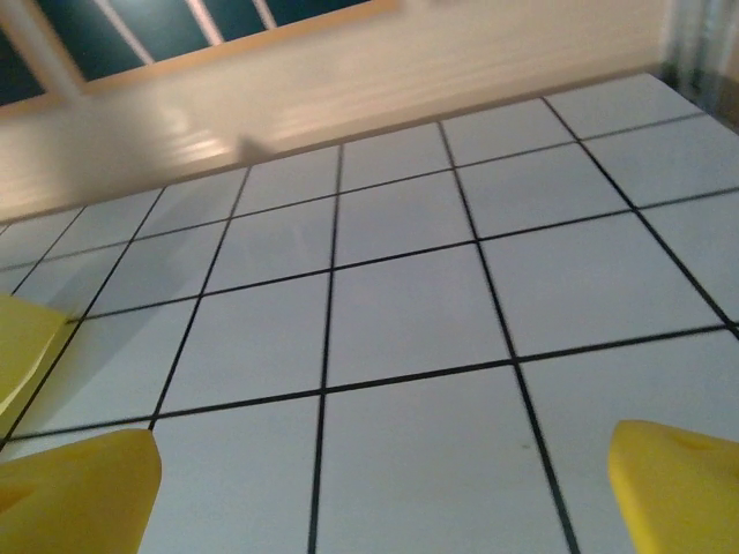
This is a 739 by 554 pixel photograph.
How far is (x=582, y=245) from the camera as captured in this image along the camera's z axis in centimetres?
27.7

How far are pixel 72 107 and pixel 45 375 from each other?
0.304m

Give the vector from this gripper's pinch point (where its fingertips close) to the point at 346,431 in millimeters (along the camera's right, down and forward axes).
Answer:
(-13, 38, 128)

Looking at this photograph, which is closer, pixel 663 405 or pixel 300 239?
pixel 663 405

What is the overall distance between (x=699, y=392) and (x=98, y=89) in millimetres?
546

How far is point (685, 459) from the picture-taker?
0.234 feet

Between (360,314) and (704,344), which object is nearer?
(704,344)

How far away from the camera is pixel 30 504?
0.064 m

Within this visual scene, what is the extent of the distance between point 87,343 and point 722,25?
574mm

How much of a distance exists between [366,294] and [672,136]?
260 millimetres

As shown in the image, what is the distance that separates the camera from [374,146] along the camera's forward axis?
44.4 centimetres

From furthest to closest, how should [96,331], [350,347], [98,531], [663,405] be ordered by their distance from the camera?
[96,331] > [350,347] > [663,405] > [98,531]

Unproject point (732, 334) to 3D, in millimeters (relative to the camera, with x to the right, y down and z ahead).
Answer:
(169, 24, 210)

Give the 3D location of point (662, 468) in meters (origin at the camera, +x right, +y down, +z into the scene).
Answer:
(0.049, 0.031, 0.076)

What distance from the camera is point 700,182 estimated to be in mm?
293

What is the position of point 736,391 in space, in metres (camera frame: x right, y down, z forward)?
(0.155, 0.046, 0.191)

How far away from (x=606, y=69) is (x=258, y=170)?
0.361 meters

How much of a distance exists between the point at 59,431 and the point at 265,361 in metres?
0.128

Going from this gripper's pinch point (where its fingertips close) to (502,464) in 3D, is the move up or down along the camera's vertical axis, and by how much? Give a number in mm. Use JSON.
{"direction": "down", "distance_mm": 43}

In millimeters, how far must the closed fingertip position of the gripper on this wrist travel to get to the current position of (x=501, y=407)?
135

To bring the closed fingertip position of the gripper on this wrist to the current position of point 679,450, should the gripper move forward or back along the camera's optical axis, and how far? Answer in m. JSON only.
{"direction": "back", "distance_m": 0.019}

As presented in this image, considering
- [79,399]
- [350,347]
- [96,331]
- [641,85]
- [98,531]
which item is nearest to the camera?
[98,531]

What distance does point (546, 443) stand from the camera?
0.636 feet

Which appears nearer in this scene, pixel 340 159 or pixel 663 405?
pixel 663 405

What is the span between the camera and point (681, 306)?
8.97 inches

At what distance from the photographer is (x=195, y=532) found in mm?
202

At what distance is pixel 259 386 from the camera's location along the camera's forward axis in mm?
255
